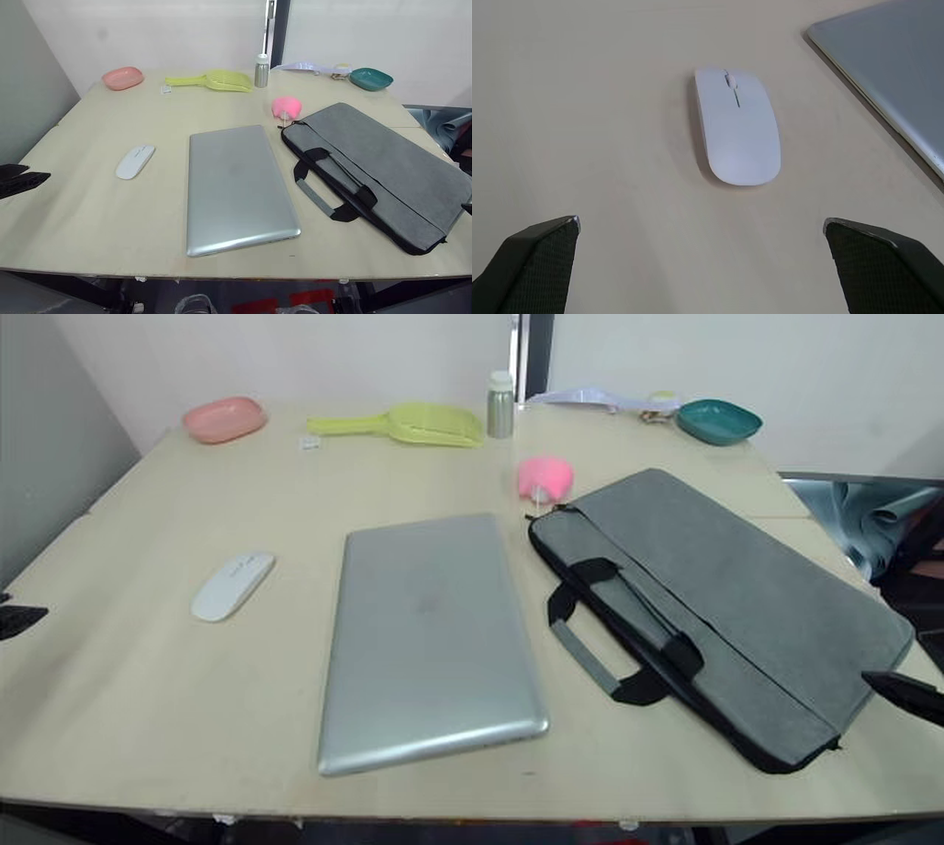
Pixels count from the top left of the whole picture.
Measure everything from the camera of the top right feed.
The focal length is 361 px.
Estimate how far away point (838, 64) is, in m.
0.328
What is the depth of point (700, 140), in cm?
26.3
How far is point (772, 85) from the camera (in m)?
0.306
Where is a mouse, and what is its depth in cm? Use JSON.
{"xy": [737, 129], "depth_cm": 25.9}
